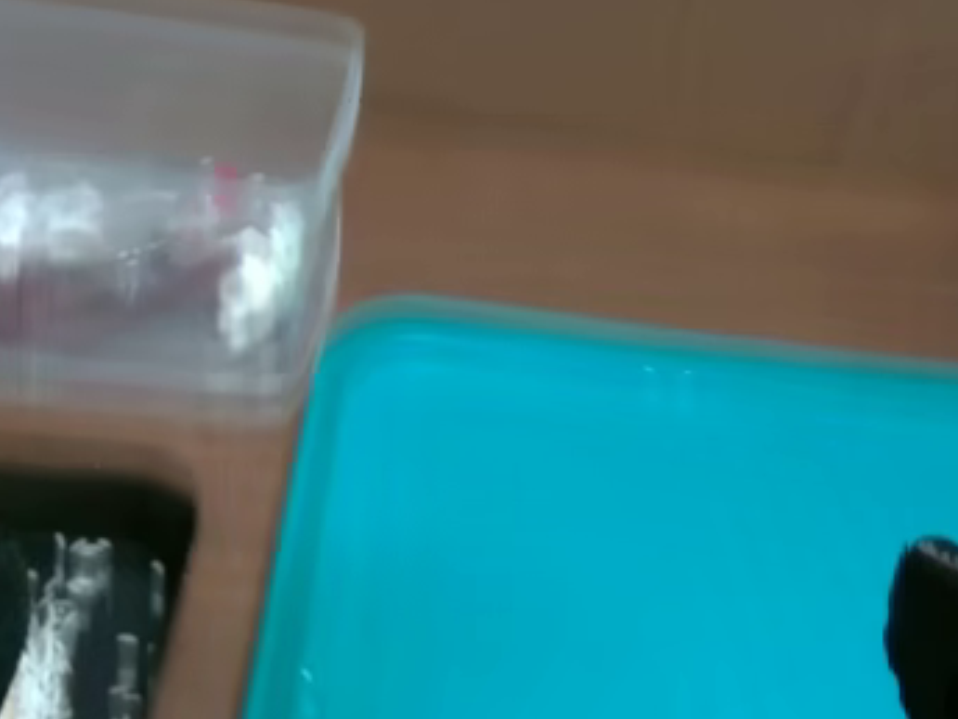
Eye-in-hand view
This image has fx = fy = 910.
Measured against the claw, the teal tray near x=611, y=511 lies right.
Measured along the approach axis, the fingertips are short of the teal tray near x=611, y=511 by twenty-one centimetres.
